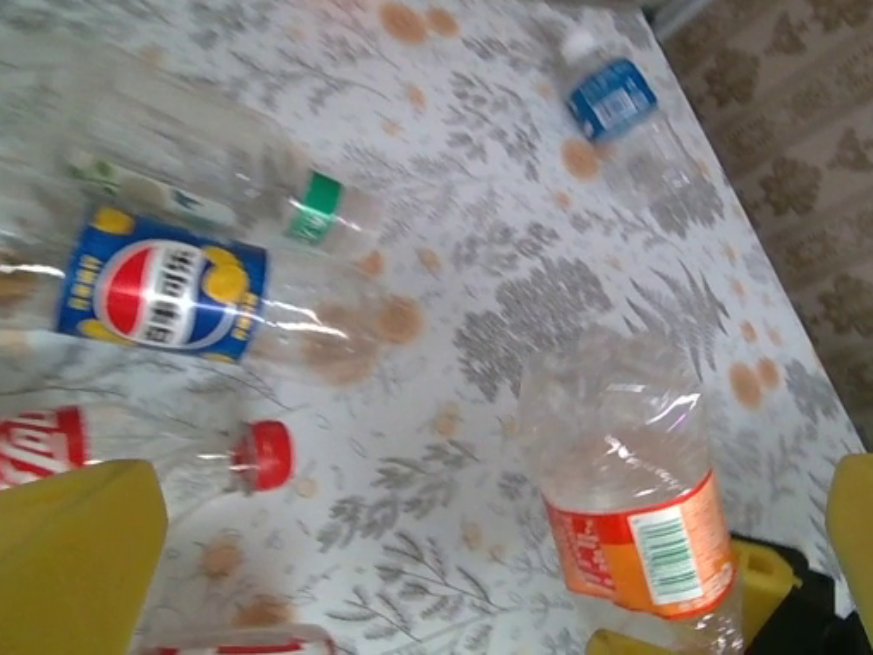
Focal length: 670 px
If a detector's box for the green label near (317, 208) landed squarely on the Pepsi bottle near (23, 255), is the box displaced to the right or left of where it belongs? left
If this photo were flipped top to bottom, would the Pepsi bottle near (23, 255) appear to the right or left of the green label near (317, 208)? left
